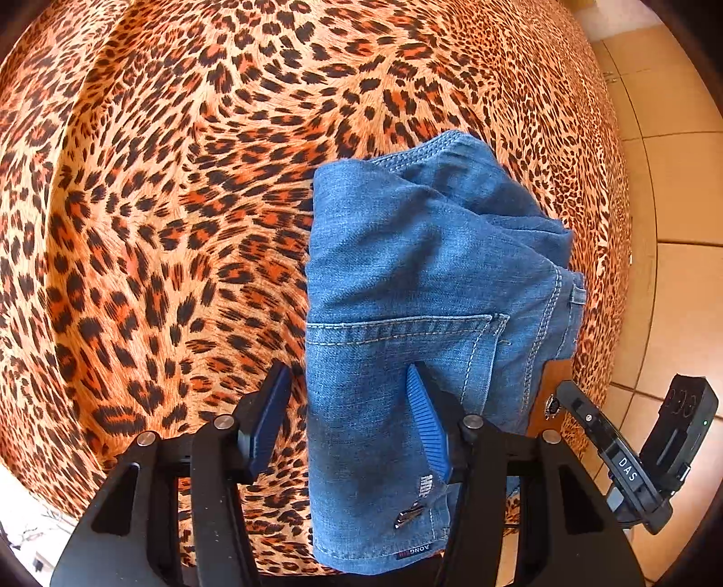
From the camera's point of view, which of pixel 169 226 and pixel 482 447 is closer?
pixel 482 447

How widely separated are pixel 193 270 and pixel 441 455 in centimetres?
11.6

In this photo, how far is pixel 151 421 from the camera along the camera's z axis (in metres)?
0.101

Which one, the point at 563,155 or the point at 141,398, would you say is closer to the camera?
the point at 141,398

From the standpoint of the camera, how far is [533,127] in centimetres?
17.3

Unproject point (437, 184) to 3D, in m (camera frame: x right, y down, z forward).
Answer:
(0.043, -0.057, 0.126)

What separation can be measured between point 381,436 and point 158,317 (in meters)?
0.112

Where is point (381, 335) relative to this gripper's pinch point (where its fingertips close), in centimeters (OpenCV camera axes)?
(1.2, -2.0, -2.4)

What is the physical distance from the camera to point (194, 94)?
0.094 meters

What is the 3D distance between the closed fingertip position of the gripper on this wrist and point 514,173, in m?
0.178

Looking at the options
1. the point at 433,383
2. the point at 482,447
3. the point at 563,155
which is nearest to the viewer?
the point at 482,447

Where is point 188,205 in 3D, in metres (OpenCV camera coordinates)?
(-0.071, -0.040, 0.102)

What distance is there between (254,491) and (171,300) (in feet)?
0.367

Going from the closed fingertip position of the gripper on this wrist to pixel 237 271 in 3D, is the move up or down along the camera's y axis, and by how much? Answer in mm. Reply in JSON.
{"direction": "up", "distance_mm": 46}

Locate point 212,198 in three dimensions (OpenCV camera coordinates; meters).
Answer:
(-0.061, -0.043, 0.105)

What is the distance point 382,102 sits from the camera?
12.6 cm

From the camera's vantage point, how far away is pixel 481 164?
12.5 cm

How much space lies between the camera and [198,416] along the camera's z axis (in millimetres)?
109

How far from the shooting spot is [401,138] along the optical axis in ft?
0.431

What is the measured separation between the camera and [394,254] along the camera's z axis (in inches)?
4.03

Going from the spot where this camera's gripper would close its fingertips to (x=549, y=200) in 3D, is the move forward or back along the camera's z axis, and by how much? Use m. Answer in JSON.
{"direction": "forward", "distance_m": 0.052}

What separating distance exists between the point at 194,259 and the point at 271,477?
0.390ft

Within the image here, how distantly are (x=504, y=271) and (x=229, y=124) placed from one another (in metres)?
0.148

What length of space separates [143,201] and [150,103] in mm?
56

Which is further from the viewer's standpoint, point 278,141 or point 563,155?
point 563,155

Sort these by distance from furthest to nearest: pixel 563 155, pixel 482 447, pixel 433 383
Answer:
pixel 563 155 > pixel 433 383 > pixel 482 447

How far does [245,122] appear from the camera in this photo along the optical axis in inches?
4.15
